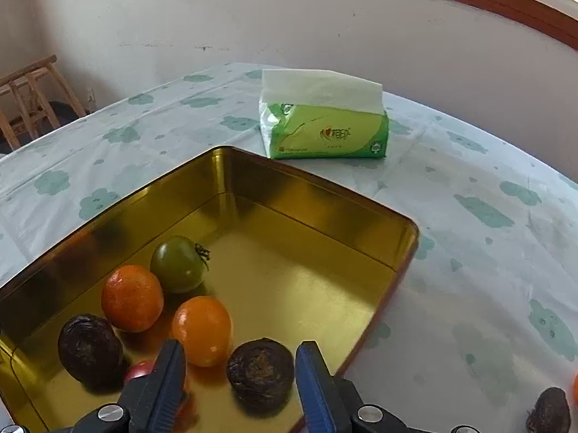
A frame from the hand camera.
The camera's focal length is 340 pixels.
Grasp planning: width of the green tomato @ (180, 259) (meters)? Just the number. 0.035
Find the depth of the orange @ (131, 291). (Unit: meters) Just the number. 0.188
Using depth, how far is the dark wrinkled fruit @ (91, 351) from the orange @ (131, 291) (meters)? Just the number. 0.042
Which one is less deep in the scene, the dark wrinkled fruit @ (91, 351) or the green tomato @ (180, 259)? dark wrinkled fruit
